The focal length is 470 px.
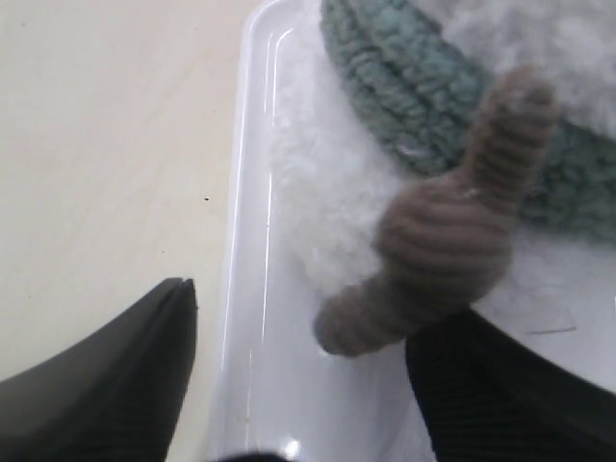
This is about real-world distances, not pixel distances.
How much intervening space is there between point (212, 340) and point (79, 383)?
0.540 ft

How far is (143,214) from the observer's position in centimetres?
25.1

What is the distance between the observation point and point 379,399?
21.0cm

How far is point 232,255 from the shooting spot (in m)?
0.237

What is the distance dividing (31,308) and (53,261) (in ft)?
0.083

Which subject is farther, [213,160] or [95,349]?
[213,160]

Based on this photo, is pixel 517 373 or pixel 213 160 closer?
pixel 517 373

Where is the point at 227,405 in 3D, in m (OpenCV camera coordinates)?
(-0.036, 0.089, 0.217)

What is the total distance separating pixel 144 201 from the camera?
0.830 feet

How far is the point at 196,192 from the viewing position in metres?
0.251

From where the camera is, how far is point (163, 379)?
9.8 centimetres

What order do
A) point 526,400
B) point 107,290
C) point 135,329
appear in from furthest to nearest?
point 107,290 > point 135,329 > point 526,400

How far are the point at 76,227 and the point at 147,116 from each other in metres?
0.071

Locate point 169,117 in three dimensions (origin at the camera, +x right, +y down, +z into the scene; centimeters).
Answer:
(-7.6, -5.1, 26.4)

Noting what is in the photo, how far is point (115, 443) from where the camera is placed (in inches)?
2.90

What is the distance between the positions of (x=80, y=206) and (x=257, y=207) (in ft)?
0.317

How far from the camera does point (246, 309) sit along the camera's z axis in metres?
0.229

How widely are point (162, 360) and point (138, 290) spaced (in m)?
0.155

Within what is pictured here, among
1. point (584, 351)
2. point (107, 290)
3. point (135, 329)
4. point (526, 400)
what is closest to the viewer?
point (526, 400)

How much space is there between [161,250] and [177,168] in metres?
0.045

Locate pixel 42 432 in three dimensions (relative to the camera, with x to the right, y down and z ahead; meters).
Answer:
(-0.029, 0.025, 0.053)

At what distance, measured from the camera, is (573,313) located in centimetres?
20.2
